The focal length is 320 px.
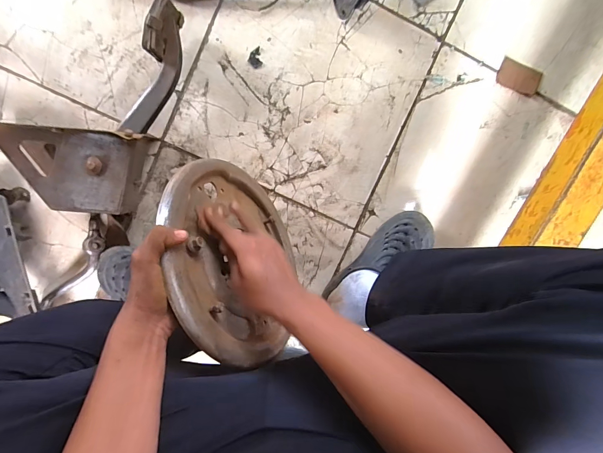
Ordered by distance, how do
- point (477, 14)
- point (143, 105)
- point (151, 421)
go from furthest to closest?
point (477, 14), point (143, 105), point (151, 421)

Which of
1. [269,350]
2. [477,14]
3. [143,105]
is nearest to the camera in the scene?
[269,350]

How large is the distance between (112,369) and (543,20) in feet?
2.871

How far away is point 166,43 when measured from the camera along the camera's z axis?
0.510 metres

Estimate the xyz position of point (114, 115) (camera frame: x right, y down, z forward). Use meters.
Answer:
(-0.340, -0.202, 0.587)

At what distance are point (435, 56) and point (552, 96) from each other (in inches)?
9.79

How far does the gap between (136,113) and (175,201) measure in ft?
0.802

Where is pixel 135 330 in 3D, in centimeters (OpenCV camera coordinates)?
(-16.9, 10.5, 32.9)

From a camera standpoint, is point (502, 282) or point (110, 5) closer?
point (502, 282)

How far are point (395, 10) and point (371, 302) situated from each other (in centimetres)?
52.6

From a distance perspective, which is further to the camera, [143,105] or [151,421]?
[143,105]

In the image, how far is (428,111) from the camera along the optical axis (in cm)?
62.5

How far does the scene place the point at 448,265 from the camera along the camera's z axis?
42.9 cm

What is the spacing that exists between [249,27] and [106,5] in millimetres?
245

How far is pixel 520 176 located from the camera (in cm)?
65.1

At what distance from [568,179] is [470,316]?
1.091 ft

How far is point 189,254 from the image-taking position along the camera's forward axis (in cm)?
39.6

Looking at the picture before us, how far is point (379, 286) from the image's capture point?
517 mm

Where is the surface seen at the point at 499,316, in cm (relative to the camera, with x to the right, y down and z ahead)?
(19.4, 8.8, 31.6)

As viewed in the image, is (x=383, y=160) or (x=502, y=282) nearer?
(x=502, y=282)

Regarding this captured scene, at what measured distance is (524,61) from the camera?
2.035 ft

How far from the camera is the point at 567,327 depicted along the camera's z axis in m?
0.278

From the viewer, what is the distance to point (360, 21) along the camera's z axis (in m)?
0.591
